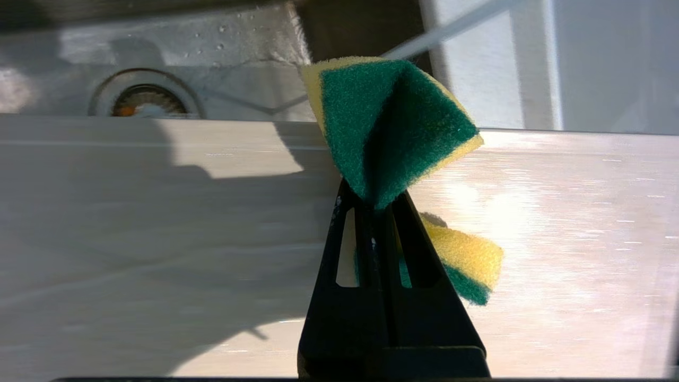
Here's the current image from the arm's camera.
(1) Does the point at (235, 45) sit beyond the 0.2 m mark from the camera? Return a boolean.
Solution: true
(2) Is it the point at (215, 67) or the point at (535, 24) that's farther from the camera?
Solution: the point at (215, 67)
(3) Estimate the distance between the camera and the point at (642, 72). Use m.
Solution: about 0.330 m
